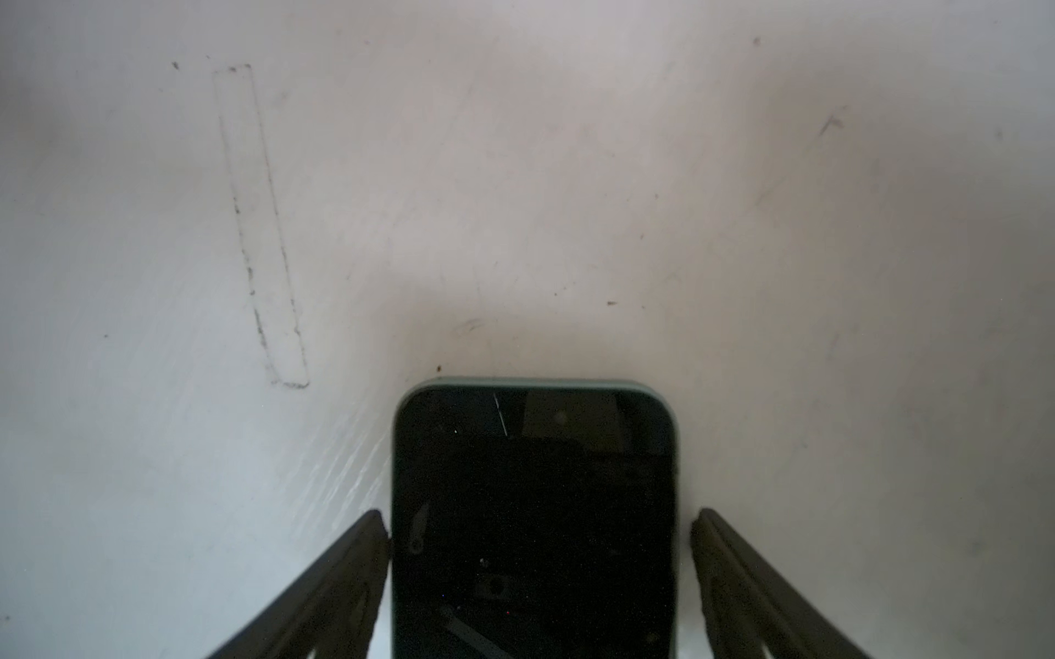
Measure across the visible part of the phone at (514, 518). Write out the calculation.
Real span ≈ 7.4 cm
Endpoints: (392, 518), (675, 518)
Span in the image = 675 - 392 = 283 px
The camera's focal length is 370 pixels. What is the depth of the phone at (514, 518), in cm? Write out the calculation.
Distance from the camera = focal length · real span / span in the image = 370 · 7.4 / 283 = 9.7 cm
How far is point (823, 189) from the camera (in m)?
0.098
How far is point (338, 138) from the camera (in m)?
0.103
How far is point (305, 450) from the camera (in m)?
0.102
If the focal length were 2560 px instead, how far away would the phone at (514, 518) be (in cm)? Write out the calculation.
Distance from the camera = focal length · real span / span in the image = 2560 · 7.4 / 283 = 66.9 cm
